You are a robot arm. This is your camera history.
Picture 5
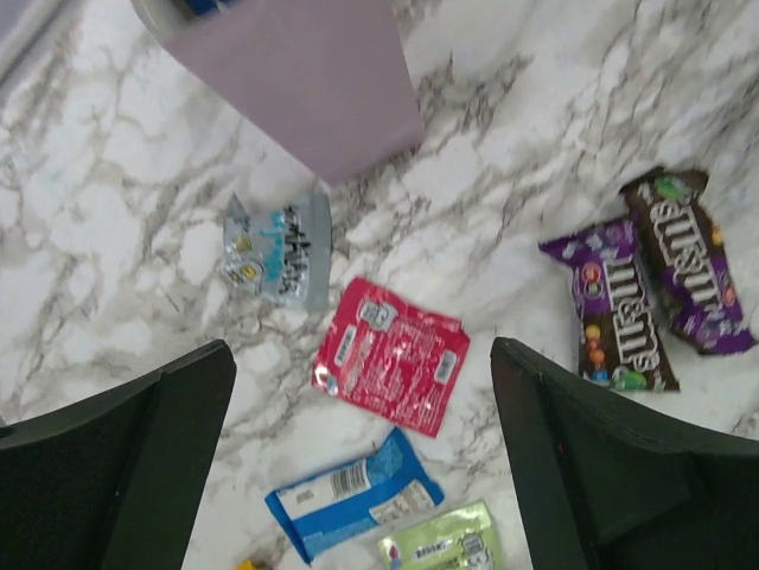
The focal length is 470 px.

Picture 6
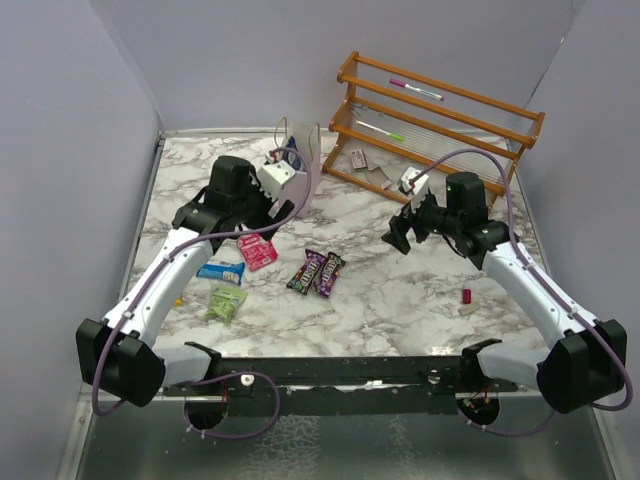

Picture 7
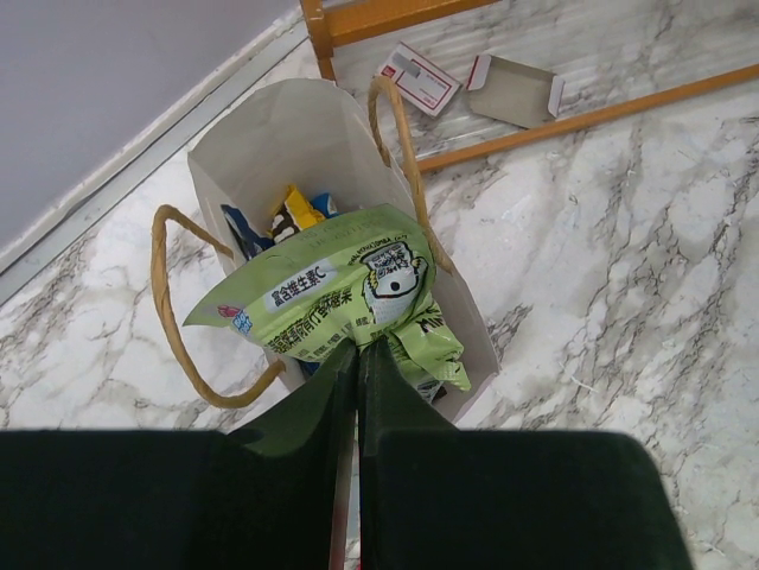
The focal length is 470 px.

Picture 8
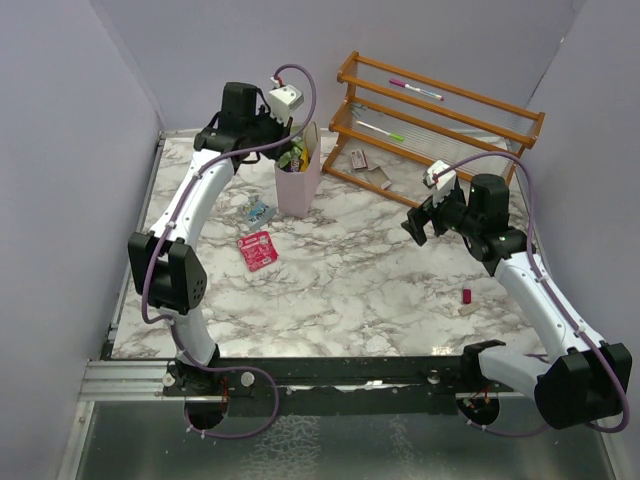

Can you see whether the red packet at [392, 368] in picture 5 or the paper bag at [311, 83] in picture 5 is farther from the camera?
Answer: red packet
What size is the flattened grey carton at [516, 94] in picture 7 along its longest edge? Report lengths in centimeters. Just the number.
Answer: 8.0
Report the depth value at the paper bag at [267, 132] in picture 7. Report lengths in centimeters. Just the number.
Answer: 24.0
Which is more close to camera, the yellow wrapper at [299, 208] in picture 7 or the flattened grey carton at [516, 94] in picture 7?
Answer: yellow wrapper
